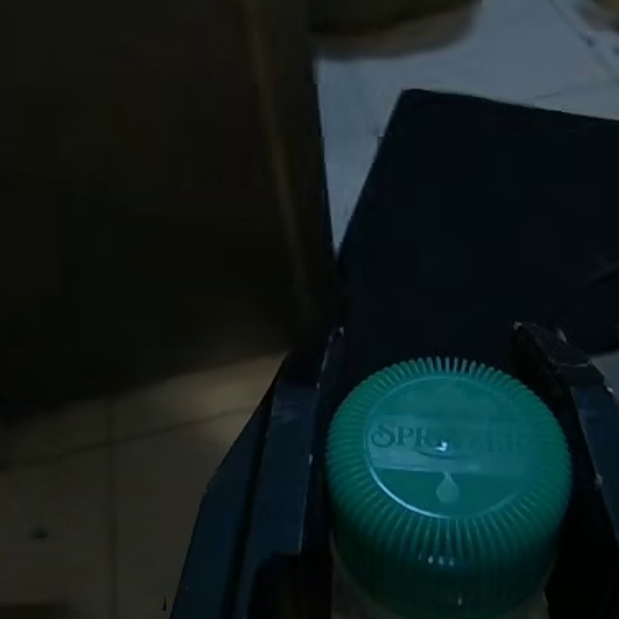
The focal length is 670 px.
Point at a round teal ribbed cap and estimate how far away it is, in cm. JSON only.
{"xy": [448, 458], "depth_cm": 7.2}
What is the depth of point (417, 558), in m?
0.067
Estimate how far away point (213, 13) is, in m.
0.582
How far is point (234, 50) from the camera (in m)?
0.616
